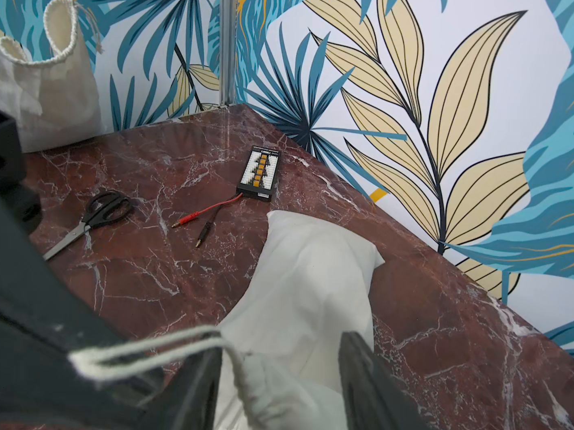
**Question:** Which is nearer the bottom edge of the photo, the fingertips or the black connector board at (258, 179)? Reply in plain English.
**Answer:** The fingertips are nearer the bottom of the photo than the black connector board at (258, 179).

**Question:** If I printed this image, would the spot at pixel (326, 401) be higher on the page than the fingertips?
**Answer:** No.

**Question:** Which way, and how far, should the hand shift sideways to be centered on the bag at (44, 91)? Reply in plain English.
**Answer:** Seen from the wrist camera, the bag at (44, 91) is offset from the fingertips by 31.8 centimetres left.

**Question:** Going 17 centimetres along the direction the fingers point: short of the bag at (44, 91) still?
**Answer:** Yes

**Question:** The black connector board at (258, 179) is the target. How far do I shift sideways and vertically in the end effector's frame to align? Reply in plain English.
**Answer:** The sideways and vertical offset from the gripper's axis to the black connector board at (258, 179) is 4.7 centimetres left and 13.3 centimetres down.

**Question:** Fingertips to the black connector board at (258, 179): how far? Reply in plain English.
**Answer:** Distance from the fingertips to the black connector board: 44.6 centimetres.

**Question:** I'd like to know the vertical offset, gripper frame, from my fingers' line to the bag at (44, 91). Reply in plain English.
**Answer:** In the gripper's own frame, the bag at (44, 91)'s up/down displacement from the approach line is 3.5 centimetres up.

